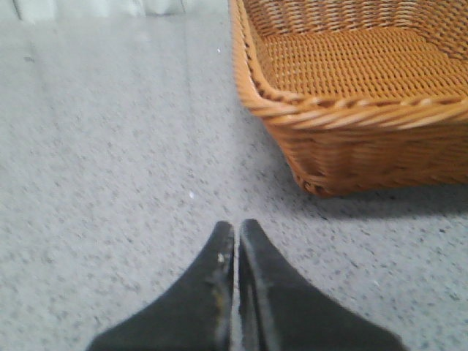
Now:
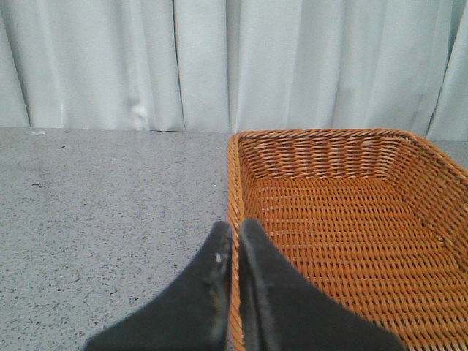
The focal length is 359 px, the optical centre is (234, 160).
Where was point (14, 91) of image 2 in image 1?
out of view
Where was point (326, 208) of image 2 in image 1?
[341, 52]
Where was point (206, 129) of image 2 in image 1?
[207, 10]
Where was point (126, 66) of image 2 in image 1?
out of view
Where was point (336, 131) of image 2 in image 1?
out of view
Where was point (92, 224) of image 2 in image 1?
[89, 83]
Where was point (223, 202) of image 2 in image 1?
[228, 61]
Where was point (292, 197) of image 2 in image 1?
[303, 47]
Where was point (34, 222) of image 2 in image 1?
[28, 85]
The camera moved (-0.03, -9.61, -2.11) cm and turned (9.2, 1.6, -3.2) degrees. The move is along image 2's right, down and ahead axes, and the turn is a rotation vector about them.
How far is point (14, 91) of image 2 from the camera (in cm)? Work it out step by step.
In image 1: out of view, so can't triangulate
Estimated depth ≈ 62.7 cm
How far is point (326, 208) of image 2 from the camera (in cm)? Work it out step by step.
In image 1: (341, 52)
Lens distortion: small
Without the rotation = (341, 52) rotated by (-9.2, -1.6, 3.2) degrees = (331, 119)
Parallax in y = 119 - 208 = -89 px
Pixels from centre = 119 - 160 = -41 px
Depth = (focal length * move down - pixels from centre * move ahead) / parallax = (359 * (-9.61) - (-41) * (-2.11)) / (-89) = (-3449.99 - 86.51) / (-89) = -3536.5 / (-89) = 39.7 cm
